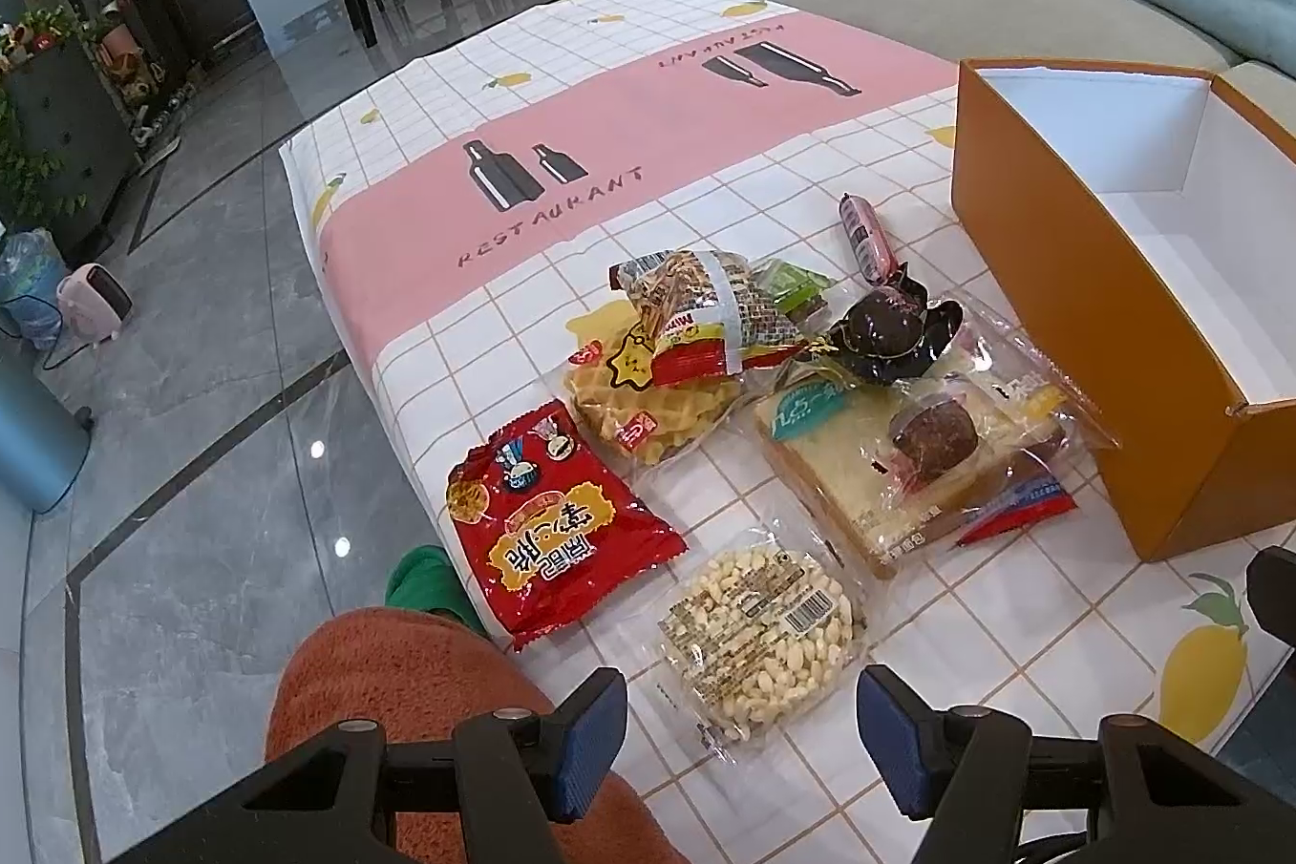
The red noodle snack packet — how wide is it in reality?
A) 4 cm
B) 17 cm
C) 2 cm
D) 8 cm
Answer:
D
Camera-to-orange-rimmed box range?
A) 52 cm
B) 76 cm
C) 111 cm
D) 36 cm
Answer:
D
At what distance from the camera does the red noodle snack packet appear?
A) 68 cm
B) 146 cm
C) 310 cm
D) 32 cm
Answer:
D
